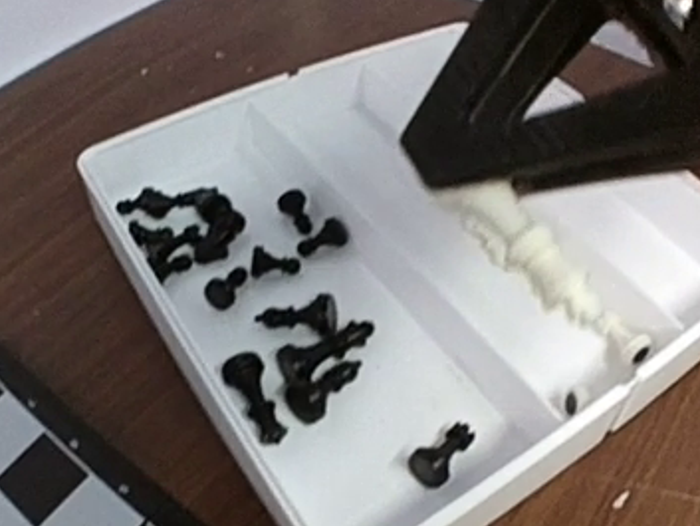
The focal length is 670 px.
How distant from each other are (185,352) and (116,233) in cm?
8.7

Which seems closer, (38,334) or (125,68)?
(38,334)

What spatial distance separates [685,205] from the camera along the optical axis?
13.27 inches

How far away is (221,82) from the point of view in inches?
18.39

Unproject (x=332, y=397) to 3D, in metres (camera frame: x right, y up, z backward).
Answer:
(-0.008, -0.057, -0.281)

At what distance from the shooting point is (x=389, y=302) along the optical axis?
1.045 feet

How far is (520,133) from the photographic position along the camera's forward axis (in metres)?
0.12

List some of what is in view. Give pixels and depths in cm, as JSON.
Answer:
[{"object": "white divided tray", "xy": [480, 505], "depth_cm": 21.3}]

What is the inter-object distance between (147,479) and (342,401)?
8.8 cm

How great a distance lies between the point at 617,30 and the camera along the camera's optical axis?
51.0 cm

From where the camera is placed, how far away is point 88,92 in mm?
468

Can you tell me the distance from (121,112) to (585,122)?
1.306 feet

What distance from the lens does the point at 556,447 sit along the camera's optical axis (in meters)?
0.22

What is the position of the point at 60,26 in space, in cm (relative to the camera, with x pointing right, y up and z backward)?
(-25.4, 21.2, -53.1)

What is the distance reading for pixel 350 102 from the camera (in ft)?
1.41

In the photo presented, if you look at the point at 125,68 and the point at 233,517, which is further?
the point at 125,68

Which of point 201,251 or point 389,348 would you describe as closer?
point 389,348

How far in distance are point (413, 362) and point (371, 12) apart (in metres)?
0.36
